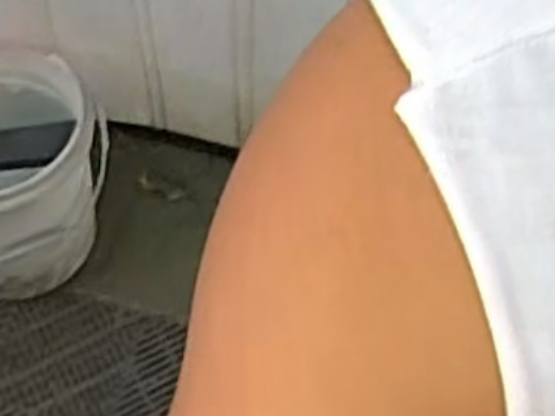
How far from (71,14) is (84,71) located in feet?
0.310

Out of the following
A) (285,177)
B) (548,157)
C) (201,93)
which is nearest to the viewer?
(548,157)

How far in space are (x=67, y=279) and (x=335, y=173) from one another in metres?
1.492

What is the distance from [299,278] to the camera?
0.766 ft

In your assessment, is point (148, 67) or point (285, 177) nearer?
point (285, 177)

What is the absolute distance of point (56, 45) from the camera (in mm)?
1516

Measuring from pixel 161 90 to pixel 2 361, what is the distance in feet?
1.583

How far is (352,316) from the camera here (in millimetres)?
230

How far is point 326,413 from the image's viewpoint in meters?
0.231

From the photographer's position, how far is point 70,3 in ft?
4.896

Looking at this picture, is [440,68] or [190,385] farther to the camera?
[190,385]

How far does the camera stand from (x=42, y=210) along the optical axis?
1.513m

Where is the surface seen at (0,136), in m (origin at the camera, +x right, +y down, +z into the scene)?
(-0.406, -0.105, 1.579)

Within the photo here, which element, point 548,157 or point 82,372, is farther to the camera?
point 82,372

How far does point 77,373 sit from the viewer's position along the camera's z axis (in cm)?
164.1

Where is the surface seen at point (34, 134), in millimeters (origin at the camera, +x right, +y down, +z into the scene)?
(-361, -109, 1597)

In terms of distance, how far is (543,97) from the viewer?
218 millimetres

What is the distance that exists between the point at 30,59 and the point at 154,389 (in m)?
0.531

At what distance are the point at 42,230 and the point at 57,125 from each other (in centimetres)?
17.4

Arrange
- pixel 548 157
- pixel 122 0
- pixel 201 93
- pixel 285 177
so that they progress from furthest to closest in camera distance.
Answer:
1. pixel 201 93
2. pixel 122 0
3. pixel 285 177
4. pixel 548 157

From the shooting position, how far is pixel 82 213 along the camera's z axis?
158.7 cm

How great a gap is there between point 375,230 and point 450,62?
39 mm

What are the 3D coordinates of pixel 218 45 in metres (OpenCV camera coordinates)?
(-0.090, -0.246, 1.615)
